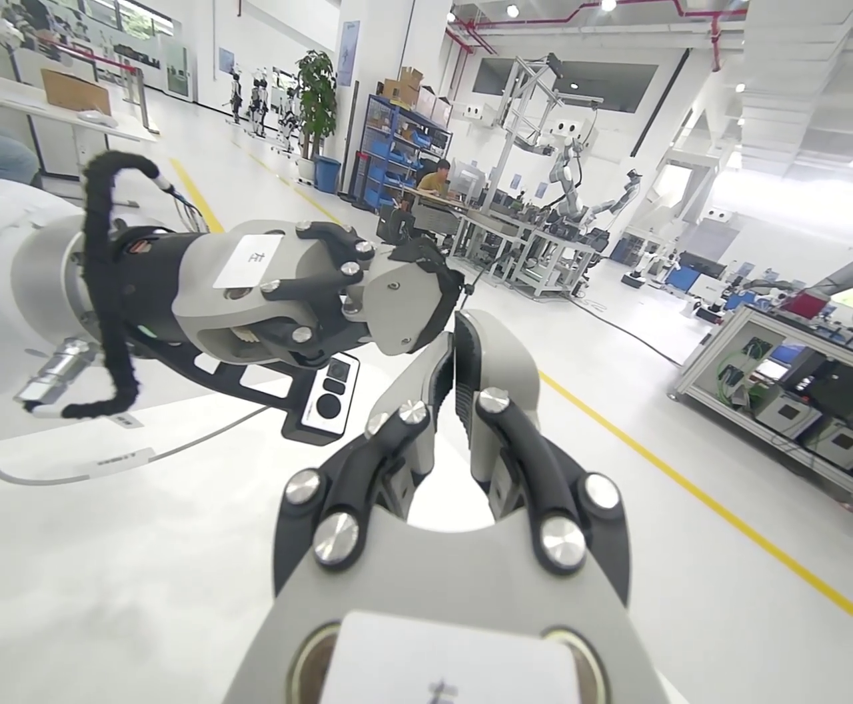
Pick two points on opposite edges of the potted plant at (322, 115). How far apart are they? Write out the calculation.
Real size: about 53.6 cm
Edge pixels: (301, 116), (335, 115)
Size in pixels = sqrt((335 - 301)^2 + (116 - 115)^2) = 34 px
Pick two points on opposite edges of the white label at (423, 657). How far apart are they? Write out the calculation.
Real size: about 3.5 cm
Edge pixels: (332, 657), (572, 657)
Size in pixels = 572 - 332 = 240 px
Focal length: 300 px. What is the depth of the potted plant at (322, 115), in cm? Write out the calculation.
Distance from the camera = focal length * real size / size in pixels = 300 * 53.6 / 34 = 472.9 cm
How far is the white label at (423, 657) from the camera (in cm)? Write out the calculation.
Distance from the camera = focal length * real size / size in pixels = 300 * 3.5 / 240 = 4.4 cm
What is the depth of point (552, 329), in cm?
318.0
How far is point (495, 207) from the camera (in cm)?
412.7
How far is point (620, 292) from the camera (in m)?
5.62
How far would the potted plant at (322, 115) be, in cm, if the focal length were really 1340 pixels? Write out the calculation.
Distance from the camera = focal length * real size / size in pixels = 1340 * 53.6 / 34 = 2112.5 cm
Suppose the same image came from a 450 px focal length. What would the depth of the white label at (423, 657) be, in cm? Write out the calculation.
Distance from the camera = focal length * real size / size in pixels = 450 * 3.5 / 240 = 6.6 cm
